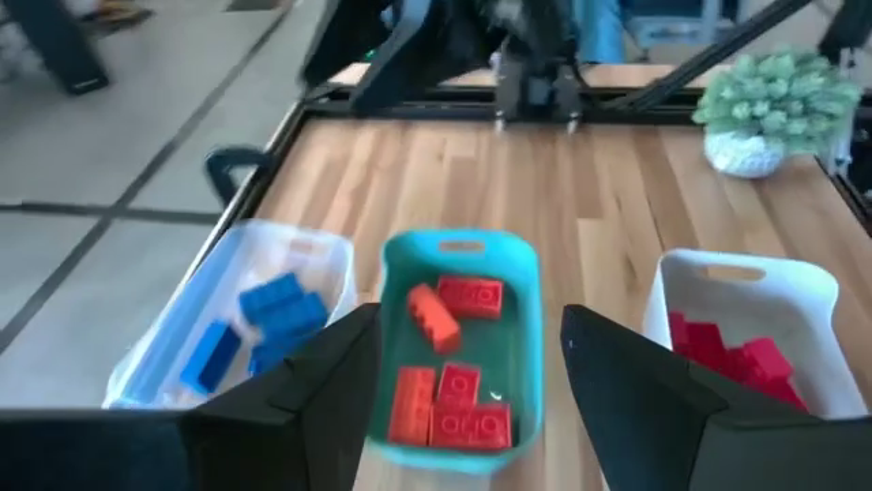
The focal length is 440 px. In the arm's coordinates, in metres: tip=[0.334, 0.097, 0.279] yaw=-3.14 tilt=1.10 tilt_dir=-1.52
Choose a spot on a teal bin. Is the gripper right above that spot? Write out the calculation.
Teal bin: at (458, 251)
Where the gripper would land: below the picture
Gap right in the picture ≈ -0.013 m
Gap up in the picture ≈ 0.233 m
Picture right, in the arm's axes = (cos(yaw), sin(yaw)) = (cos(-3.14), sin(-3.14)) = (-1.000, -0.002)
Picture up, in the arm's axes = (-sin(yaw), cos(yaw)) = (0.002, -1.000)
Move = gap right · picture right + gap up · picture up = -0.013 · (-1.000, -0.002) + 0.233 · (0.002, -1.000) = (0.013, -0.233) m
Goal = tip + move = (0.334, 0.097) + (0.013, -0.233) = (0.347, -0.136) m
Distance to move = √(0.013² + (-0.233)²) = 0.233 m
Lined up (within 0.02 m)? 0.233 ≥ 0.02, so no
